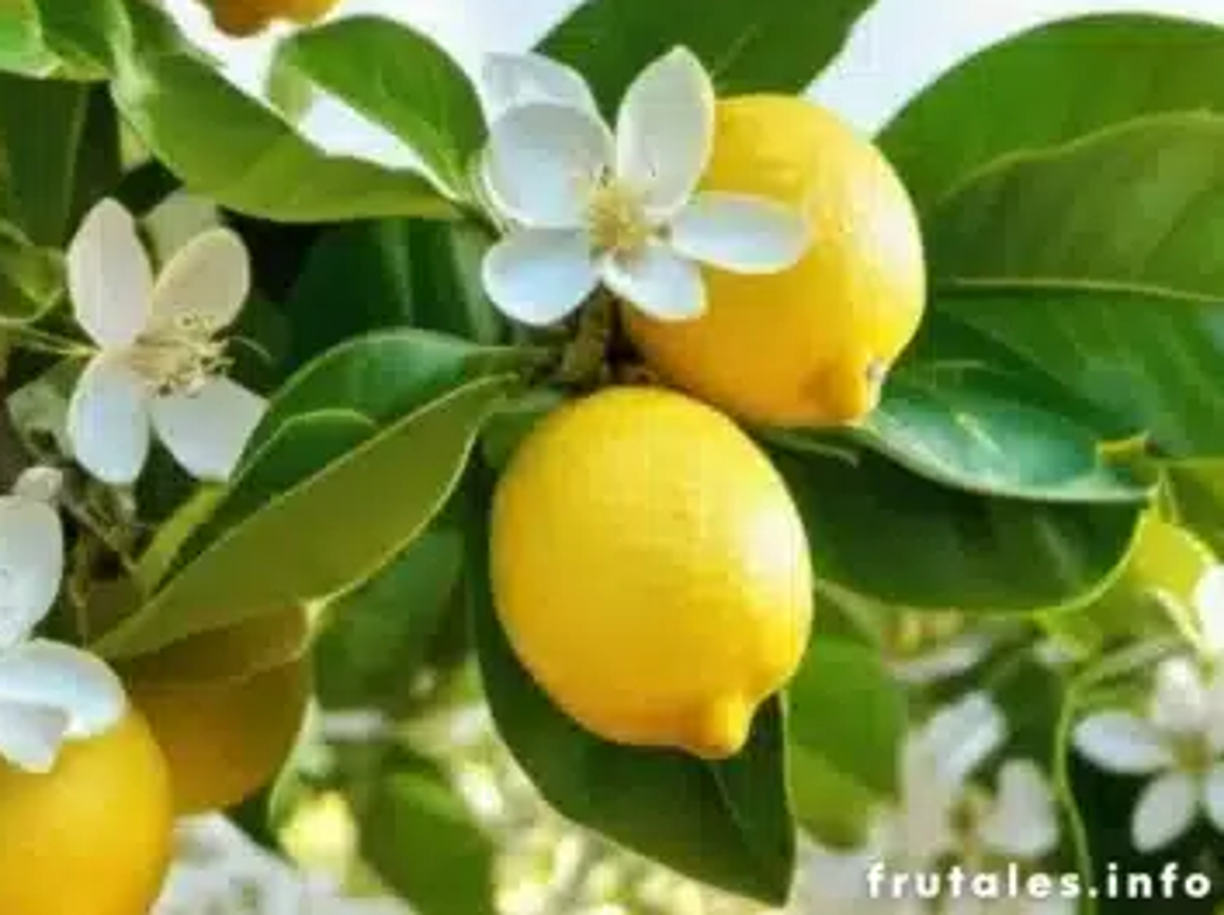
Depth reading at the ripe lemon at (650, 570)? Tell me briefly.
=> Looks like 83.8 cm.
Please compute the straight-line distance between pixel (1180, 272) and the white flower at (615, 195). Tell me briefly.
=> 13.8 cm or so.
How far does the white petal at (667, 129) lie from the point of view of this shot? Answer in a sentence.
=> It's about 87.7 cm away.
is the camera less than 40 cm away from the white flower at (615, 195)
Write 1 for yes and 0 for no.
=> 0
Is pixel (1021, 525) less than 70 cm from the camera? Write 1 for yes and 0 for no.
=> 0
